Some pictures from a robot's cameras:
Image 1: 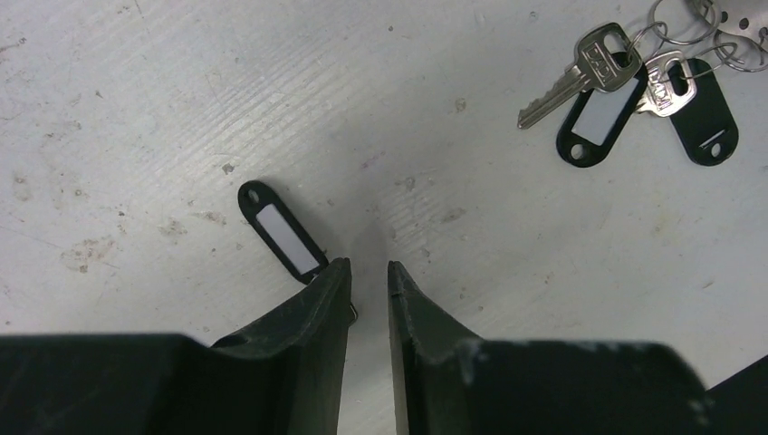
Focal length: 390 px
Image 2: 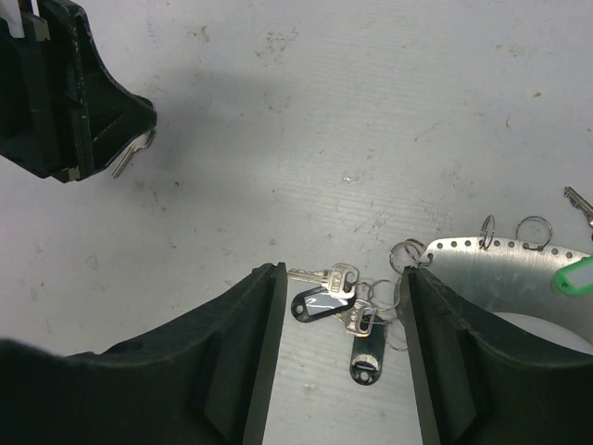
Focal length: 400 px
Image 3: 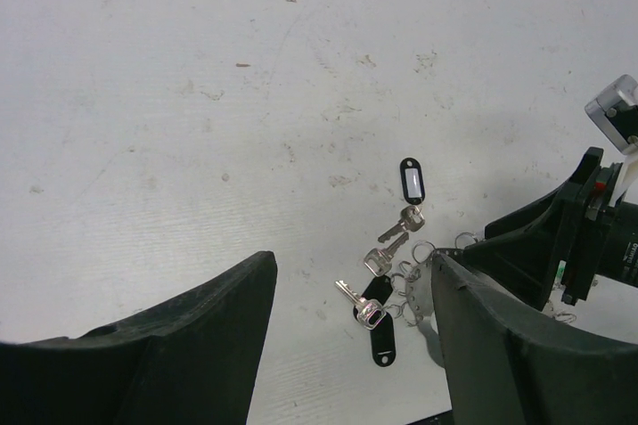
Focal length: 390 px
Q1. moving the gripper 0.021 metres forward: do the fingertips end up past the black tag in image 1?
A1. No.

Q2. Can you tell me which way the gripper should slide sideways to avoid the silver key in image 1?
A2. left

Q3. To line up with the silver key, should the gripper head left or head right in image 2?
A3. left

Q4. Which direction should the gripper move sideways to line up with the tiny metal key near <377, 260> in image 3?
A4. right

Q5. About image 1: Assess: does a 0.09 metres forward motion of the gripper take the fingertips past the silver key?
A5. Yes.

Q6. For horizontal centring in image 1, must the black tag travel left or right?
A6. left

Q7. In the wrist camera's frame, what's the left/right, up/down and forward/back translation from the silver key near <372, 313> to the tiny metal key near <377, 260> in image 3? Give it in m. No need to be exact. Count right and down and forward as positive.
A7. (0.01, -0.05, 0.02)

